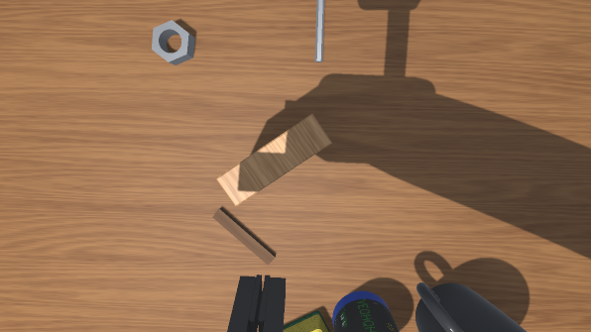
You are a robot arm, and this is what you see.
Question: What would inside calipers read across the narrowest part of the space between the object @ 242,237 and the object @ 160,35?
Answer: 14.4 centimetres.

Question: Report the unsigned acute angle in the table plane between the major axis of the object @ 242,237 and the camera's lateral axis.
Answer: 42 deg.

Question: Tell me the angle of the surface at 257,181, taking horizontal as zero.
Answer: 0 deg.

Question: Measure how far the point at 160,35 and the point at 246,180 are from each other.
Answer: 18.0 centimetres.

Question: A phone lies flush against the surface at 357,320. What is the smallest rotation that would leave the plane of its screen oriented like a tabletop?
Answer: 90 deg.

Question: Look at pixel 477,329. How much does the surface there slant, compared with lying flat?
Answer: 88 deg.

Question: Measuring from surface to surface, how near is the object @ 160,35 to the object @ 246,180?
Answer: 10.7 centimetres.

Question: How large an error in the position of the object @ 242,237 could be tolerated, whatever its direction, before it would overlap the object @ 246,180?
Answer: 5.2 centimetres.

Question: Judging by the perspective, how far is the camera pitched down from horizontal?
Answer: 82 deg.

